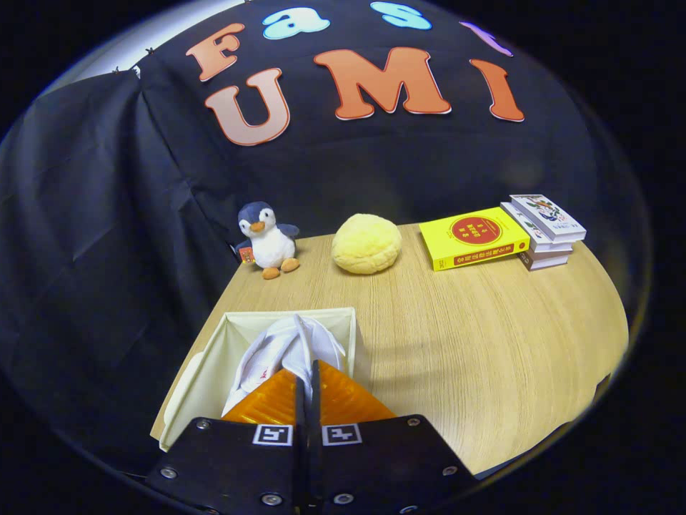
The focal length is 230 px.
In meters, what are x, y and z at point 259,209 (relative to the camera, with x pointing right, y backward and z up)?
(-0.205, -0.545, 0.140)

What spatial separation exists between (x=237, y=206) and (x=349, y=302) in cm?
66.5

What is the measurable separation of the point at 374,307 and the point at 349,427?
407 millimetres

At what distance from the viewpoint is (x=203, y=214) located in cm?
82.5

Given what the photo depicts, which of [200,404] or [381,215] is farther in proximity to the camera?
[381,215]

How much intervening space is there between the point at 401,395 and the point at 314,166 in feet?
2.412

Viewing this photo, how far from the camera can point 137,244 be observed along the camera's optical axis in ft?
2.073

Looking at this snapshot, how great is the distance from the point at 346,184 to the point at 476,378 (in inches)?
27.38

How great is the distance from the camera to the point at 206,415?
191 mm

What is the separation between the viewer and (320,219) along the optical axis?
83.6 centimetres

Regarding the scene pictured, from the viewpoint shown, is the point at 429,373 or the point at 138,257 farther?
the point at 138,257

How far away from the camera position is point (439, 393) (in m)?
0.285

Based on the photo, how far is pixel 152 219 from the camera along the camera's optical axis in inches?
26.90

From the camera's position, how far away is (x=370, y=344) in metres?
0.395

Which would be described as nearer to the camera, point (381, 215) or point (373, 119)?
point (373, 119)

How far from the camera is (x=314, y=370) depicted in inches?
4.84

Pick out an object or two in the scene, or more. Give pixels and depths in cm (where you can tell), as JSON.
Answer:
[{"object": "books", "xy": [546, 229]}, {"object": "storage box", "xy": [342, 322], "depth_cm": 25.3}, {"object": "cloth wall", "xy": [77, 235]}]

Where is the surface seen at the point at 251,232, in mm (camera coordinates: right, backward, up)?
(-227, -554, 73)
